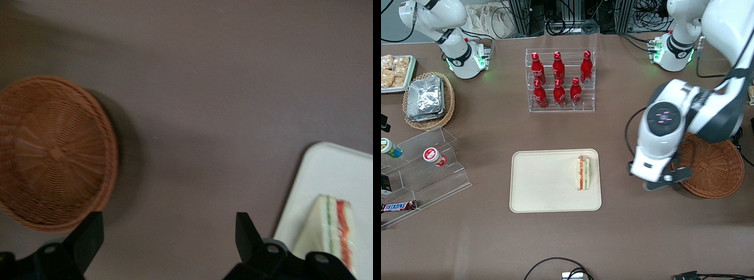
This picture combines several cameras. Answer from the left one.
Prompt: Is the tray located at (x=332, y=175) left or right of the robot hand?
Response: Right

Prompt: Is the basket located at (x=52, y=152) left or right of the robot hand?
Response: Left

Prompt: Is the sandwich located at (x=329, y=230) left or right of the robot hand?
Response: Right

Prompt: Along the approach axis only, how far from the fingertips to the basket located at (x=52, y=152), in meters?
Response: About 0.294 meters

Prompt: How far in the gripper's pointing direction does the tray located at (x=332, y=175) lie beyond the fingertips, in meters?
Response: About 0.210 meters

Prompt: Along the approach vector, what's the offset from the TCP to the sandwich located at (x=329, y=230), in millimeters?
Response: About 188 millimeters

